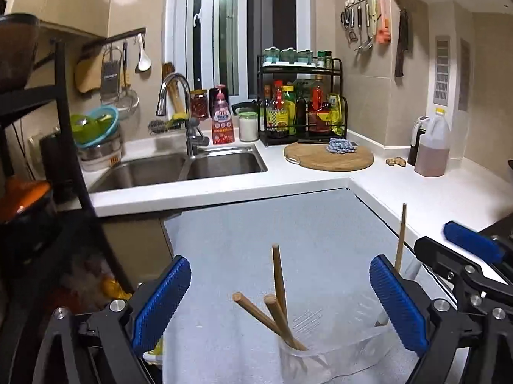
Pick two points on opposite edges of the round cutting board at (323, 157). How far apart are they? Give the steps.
Real size ~ 33.1 cm
Edge pixels: (284, 156), (373, 159)
Apparent size = sqrt((373 - 284)**2 + (159 - 156)**2) = 89 px
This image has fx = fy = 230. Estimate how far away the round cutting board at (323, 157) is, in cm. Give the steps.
Distance = focal length * real size / apparent size = 230 * 33.1 / 89 = 85.5 cm
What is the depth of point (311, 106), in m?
1.014
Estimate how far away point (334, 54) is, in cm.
103.0
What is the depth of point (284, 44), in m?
1.056
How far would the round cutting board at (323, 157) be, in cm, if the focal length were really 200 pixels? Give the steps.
Distance = focal length * real size / apparent size = 200 * 33.1 / 89 = 74.4 cm
